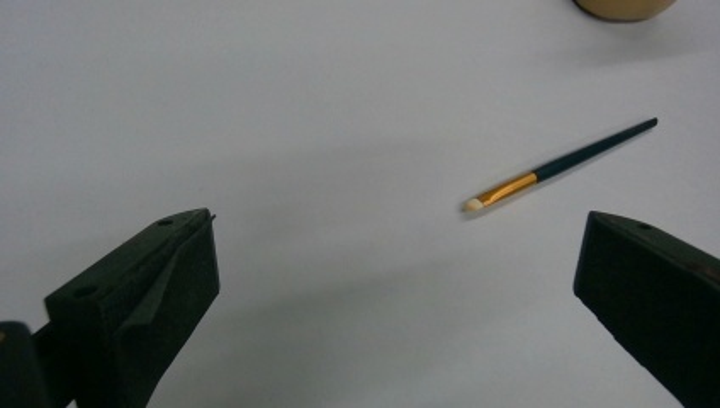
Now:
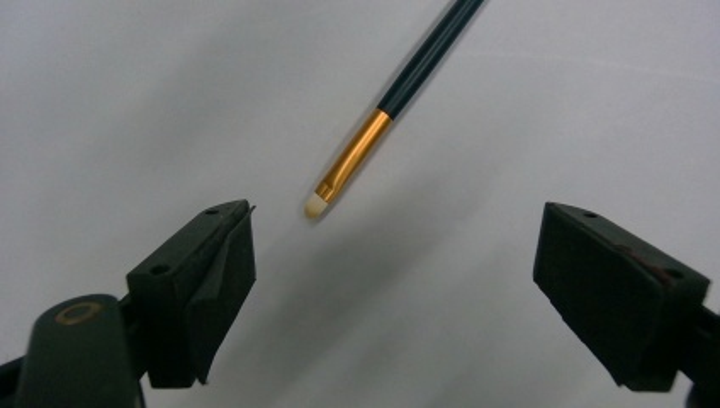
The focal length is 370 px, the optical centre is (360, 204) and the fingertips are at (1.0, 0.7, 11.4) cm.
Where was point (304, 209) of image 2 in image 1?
[463, 206]
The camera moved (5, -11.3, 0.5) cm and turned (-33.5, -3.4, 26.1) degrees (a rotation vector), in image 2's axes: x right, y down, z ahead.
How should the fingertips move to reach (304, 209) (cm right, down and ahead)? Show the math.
Same point in image 1: (463, 206)
Lens distortion: small
With the camera's turn undone = (463, 206) rotated by (33.5, 3.4, -26.1) degrees = (444, -102)
Shift in y = -102 − 209 = -311 px
Pixels from centre = -102 − 204 = -306 px
Depth = (focal length × move down − pixels from centre × move ahead) / shift = (370 × (-11.3) − (-306) × 0.5) / (-311) = (-4181 − (-153)) / (-311) = -4028 / (-311) = 13.0 cm
Right of the camera = (x − centre x) × depth / focal length = (304 − 360) × 13.0 / 370 = -2.0 cm
Down from the camera = (y − centre y) × depth / focal length = (209 − 204) × 13.0 / 370 = 0.2 cm
From the fingertips = (right, down, depth) − fingertips = (-2.0, 0.2, 13.0) − (1.0, 0.7, 11.4) = (-3.0, -0.5, 1.6) cm
Between the fingers? no
